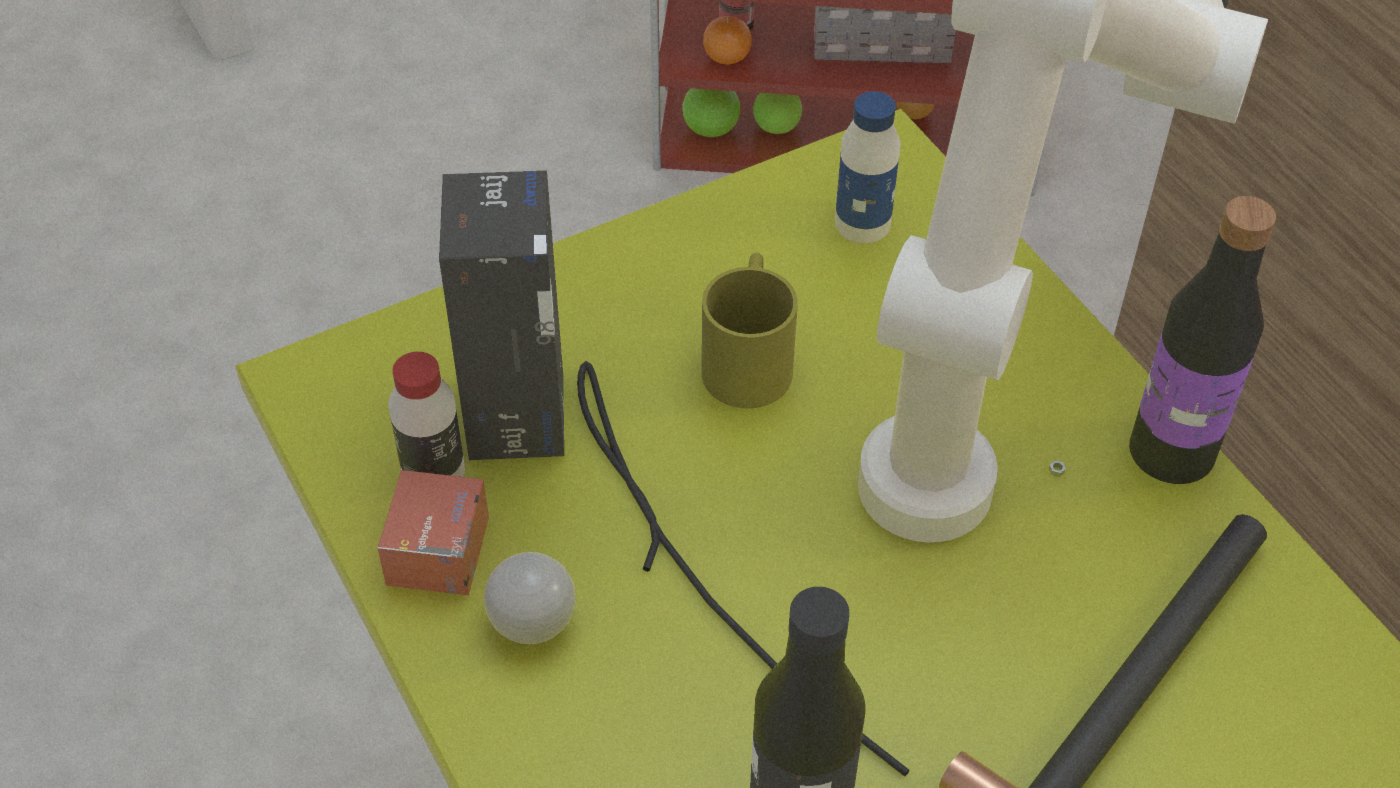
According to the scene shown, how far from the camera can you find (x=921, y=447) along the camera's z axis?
46.51 inches

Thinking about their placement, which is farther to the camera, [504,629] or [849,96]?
[849,96]

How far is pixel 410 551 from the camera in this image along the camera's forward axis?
117.0cm

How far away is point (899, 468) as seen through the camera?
1.21 m

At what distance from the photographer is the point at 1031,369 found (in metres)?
1.33

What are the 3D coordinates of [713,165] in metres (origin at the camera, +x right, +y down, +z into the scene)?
(0.019, -0.326, 2.619)

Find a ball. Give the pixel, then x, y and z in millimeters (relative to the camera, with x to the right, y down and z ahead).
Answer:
[529,598], at (-106, 127, 1136)

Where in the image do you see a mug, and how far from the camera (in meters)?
(748,357), 1.260 meters

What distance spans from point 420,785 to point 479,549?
0.87m

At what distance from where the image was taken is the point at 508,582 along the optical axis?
1.14 m

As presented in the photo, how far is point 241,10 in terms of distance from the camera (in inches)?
107.50

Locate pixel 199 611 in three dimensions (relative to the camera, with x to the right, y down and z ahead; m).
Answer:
(-0.586, 0.255, 2.148)

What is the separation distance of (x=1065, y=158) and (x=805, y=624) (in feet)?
6.09

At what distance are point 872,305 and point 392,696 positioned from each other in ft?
3.11

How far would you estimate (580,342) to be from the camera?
1342 millimetres

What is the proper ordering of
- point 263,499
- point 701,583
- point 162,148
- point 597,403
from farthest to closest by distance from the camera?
point 162,148 > point 263,499 > point 597,403 > point 701,583

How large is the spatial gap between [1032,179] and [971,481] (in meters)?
0.24

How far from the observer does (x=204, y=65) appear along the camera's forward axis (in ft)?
9.09

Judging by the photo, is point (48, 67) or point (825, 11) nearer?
point (825, 11)
